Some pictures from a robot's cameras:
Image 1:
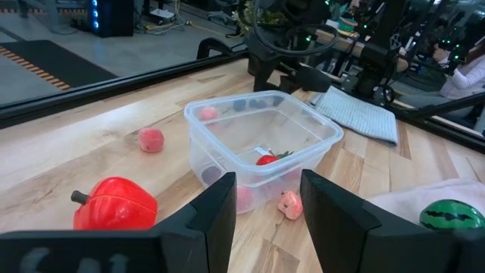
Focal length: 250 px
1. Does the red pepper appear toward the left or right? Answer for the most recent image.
left
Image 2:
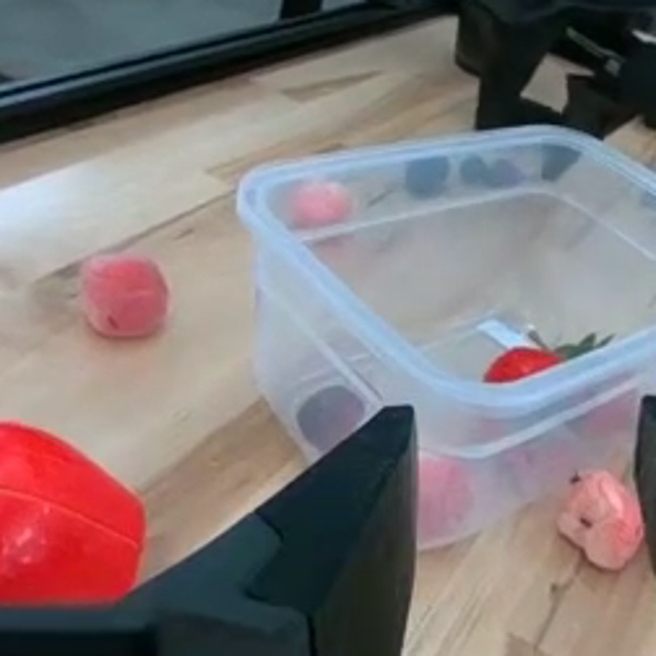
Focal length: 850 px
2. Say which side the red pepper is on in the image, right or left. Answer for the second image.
left
